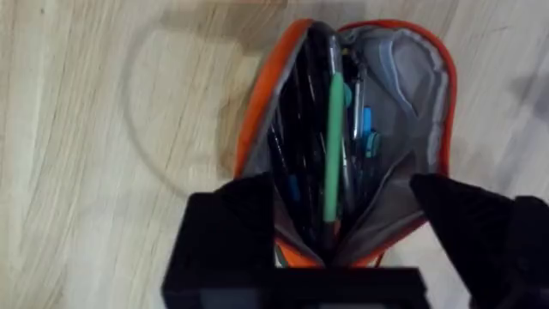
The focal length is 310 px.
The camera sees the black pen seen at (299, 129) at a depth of 0.24 m.
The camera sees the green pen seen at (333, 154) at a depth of 0.24 m.
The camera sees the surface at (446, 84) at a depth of 0.20 m.
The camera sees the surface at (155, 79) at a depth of 0.27 m.
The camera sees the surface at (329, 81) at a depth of 0.23 m.
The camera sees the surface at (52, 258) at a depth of 0.31 m.
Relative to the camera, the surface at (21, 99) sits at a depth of 0.27 m.
